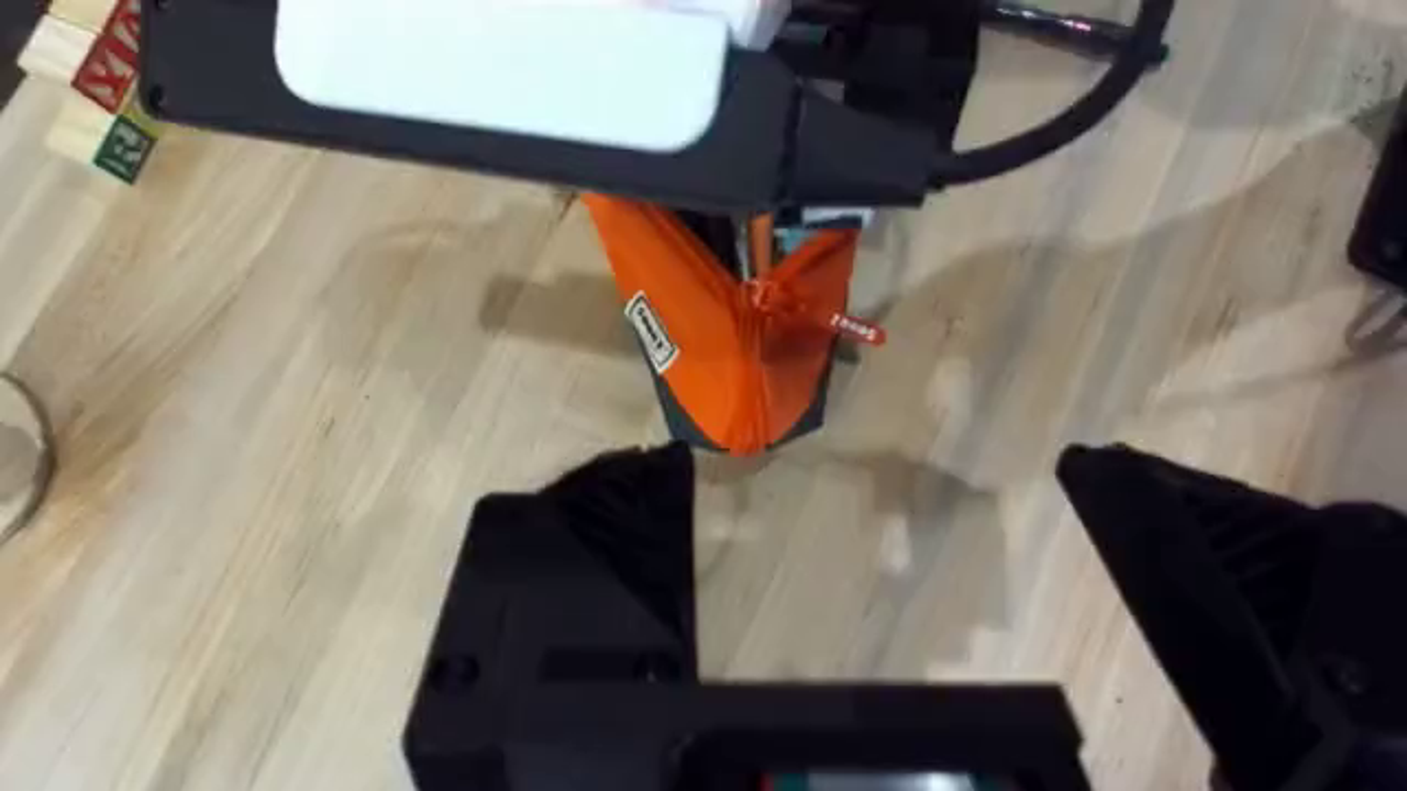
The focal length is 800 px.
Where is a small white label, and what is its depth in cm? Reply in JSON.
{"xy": [662, 352], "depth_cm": 38.0}
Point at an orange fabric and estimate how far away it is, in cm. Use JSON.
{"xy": [750, 330], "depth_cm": 32.4}
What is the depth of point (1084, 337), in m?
0.414
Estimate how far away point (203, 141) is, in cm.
44.5
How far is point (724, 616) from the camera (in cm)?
39.3
